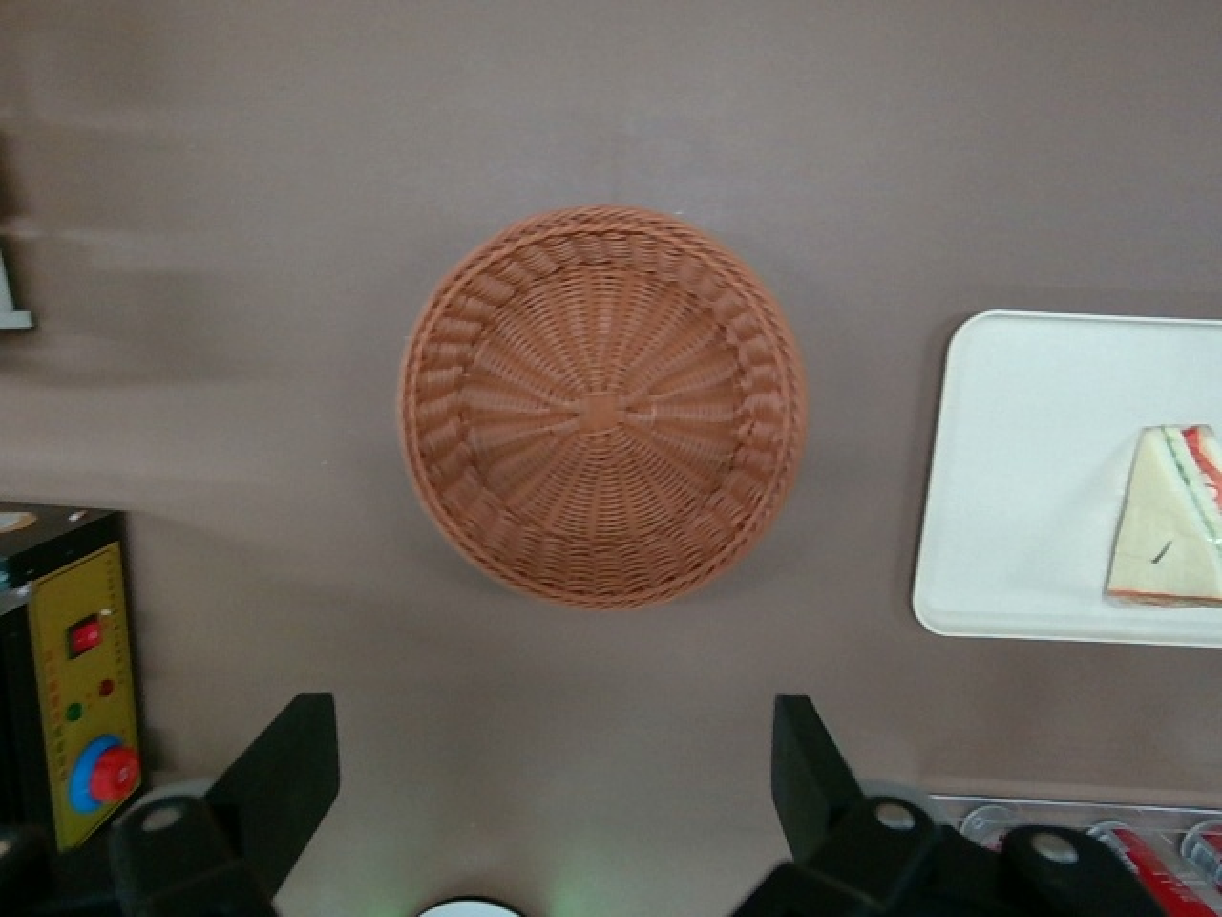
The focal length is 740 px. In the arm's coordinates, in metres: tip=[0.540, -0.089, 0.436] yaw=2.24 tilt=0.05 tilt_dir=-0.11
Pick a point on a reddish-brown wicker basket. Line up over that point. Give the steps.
Reddish-brown wicker basket: pixel (604, 390)
Spot straight below the gripper: (615, 427)
Error right in the image: about -0.008 m
Error up in the image: about 0.028 m
Image right, in the arm's axes = (cos(yaw), sin(yaw)) = (cos(2.24), sin(2.24)) = (-0.620, 0.784)
Image up, in the arm's axes = (-sin(yaw), cos(yaw)) = (-0.784, -0.620)
Move = error right * image right + error up * image up = -0.008 * (-0.620, 0.784) + 0.028 * (-0.784, -0.620) = (-0.017, -0.024) m
Target = tip + move = (0.540, -0.089) + (-0.017, -0.024) = (0.523, -0.113) m
Distance to move = sqrt((-0.017)^2 + (-0.024)^2) = 0.029 m
Lined up before moving (within 0.02 m)? 0.029 >= 0.02, so no
